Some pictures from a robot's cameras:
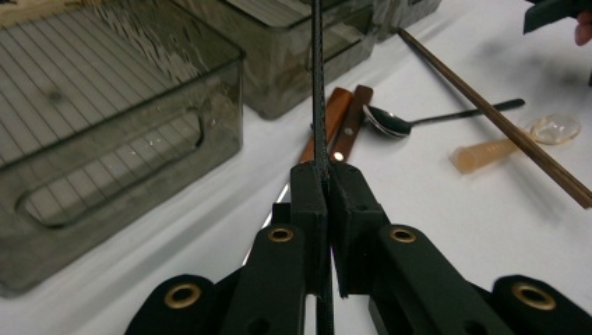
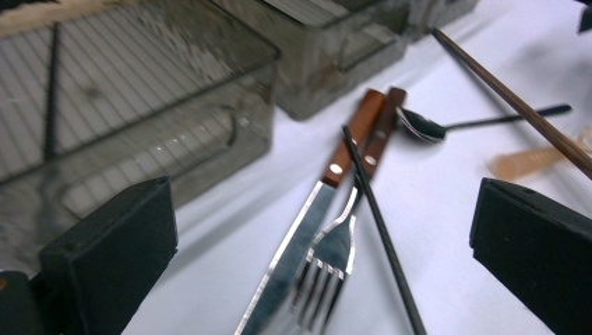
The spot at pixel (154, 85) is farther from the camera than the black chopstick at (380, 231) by 5.9 centimeters.
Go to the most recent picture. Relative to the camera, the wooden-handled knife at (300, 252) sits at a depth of 17.2 centimeters.
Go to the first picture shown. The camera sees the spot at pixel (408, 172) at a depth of 22.7 centimeters.
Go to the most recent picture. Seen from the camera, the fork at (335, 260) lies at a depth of 17.3 centimeters.
